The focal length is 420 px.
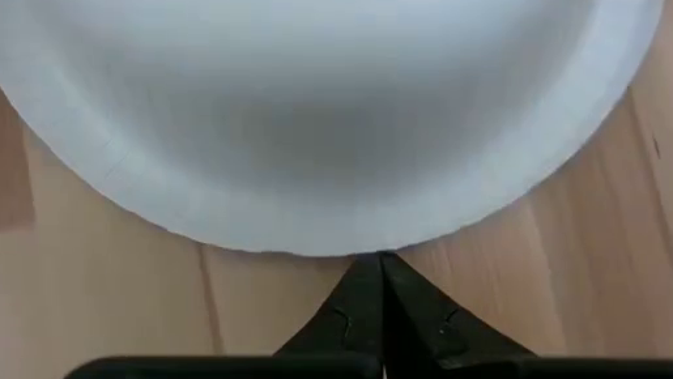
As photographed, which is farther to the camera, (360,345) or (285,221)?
(285,221)

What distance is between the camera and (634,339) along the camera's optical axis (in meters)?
0.102

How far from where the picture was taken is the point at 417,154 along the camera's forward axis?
4.30 inches

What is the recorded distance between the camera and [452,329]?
0.209 ft

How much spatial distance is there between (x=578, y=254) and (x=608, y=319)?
1.7cm

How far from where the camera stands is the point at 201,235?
108 mm

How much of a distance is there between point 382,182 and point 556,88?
5.2 cm

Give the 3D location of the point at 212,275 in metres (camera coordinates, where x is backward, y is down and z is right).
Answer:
(-0.108, 0.022, -0.032)

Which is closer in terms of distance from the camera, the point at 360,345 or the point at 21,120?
the point at 360,345

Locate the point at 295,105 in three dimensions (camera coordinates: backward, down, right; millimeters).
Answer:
(-107, -21, -10)

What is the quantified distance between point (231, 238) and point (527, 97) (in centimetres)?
8.5

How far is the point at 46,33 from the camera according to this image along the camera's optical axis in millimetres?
111

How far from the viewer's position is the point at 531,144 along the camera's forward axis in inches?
4.33

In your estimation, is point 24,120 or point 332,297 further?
point 24,120

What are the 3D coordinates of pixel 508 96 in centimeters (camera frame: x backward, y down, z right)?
(-10.9, -2.4, 4.4)

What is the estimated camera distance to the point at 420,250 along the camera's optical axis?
0.108m

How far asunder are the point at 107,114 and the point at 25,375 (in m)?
0.070

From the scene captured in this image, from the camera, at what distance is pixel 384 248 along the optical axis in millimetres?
107

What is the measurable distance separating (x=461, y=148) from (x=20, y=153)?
0.384 feet

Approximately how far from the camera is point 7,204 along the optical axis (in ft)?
0.365

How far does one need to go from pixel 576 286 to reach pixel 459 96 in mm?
56
